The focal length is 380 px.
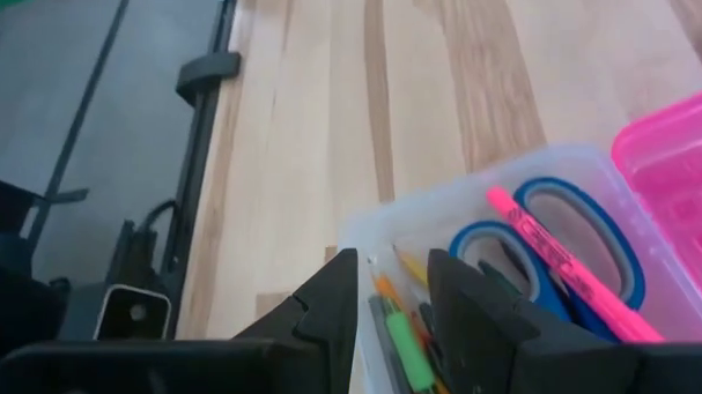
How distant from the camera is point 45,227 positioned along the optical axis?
1609 mm

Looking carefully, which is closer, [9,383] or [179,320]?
[9,383]

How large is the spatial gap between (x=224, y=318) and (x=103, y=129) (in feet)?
6.370

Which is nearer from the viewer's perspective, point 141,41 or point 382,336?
point 382,336

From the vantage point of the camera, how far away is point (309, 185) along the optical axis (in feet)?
0.816

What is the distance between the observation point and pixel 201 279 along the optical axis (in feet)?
0.794

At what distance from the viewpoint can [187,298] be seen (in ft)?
0.785

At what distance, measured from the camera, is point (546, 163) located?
207 mm

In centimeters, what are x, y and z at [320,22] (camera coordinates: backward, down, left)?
(-31.6, -14.6, 2.5)

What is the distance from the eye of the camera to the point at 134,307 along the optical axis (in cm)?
20.6

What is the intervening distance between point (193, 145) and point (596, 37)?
292 millimetres

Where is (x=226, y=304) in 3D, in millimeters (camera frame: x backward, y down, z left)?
(-229, 66, 76)

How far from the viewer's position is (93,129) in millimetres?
1807

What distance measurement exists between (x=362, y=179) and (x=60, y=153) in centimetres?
210.6

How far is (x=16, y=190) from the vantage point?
1639mm

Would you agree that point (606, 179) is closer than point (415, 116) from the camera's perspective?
Yes

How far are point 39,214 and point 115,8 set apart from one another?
1.346 metres
